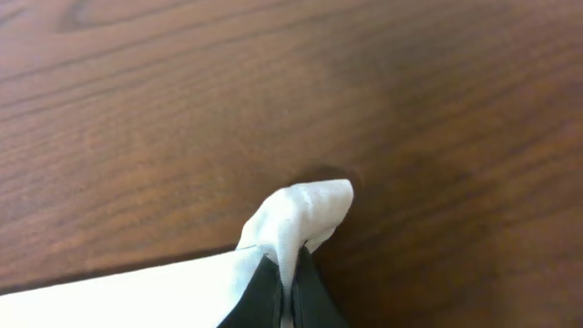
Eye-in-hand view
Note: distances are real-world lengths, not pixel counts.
range the spot at pixel 285,104 to the spot at pixel 45,66: 150 mm.
dist the spot at pixel 260,230 to the spot at pixel 82,253: 79 mm.
farther target (the spot at pixel 260,230, the spot at pixel 45,66): The spot at pixel 45,66.
the spot at pixel 49,289 z distance from camera: 117 mm.
the spot at pixel 394,107 camera range: 112 mm.
lens-to-spot at pixel 172,292 distance: 107 mm.
point-to-point distance the spot at pixel 49,289–the spot at pixel 172,292: 54 mm.
